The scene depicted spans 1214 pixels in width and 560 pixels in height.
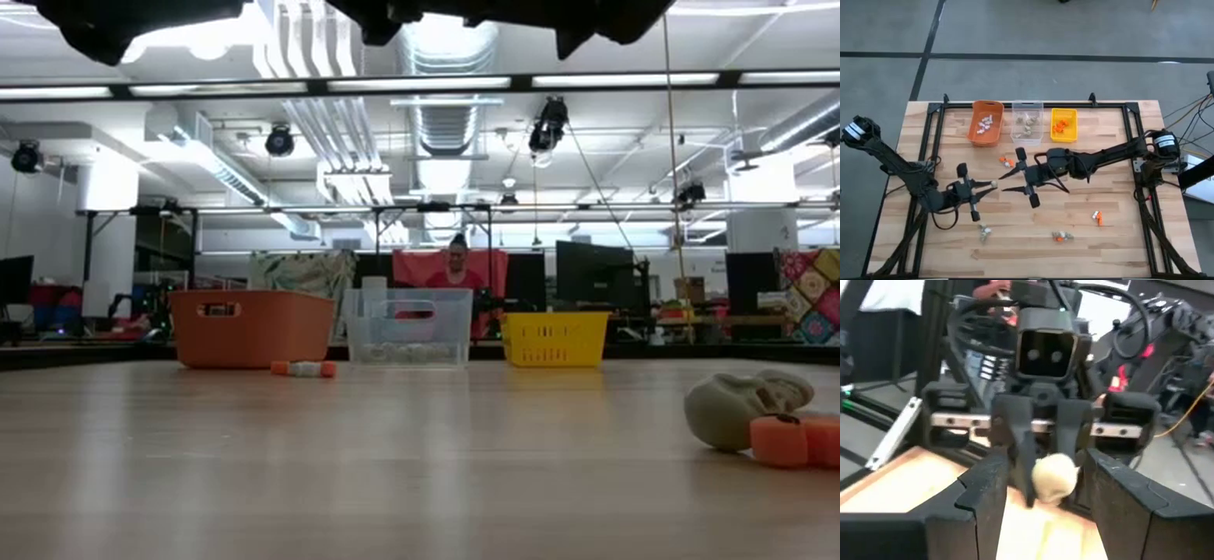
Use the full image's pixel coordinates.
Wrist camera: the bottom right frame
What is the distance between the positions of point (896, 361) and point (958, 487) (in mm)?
3391

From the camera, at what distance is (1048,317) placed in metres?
0.192

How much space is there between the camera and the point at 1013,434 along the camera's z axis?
16.7cm

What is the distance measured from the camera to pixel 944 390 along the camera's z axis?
190 mm

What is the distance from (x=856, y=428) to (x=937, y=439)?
215.8 cm

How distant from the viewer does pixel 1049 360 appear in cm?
20.0

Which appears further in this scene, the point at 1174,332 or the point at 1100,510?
the point at 1174,332

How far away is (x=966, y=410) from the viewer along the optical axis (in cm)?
20.4

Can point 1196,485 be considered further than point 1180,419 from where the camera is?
No

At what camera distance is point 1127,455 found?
0.224 metres

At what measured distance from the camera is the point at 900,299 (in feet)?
9.034

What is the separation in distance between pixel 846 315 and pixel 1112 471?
24.02 inches

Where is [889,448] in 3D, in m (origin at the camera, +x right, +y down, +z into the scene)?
(-0.255, 0.054, 0.468)

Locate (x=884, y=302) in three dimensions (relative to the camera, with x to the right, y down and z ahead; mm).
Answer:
(-1503, -1242, 2629)

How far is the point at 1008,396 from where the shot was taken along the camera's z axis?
7.19 inches

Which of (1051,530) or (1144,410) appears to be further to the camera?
(1051,530)

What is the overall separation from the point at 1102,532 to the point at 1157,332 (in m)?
0.382
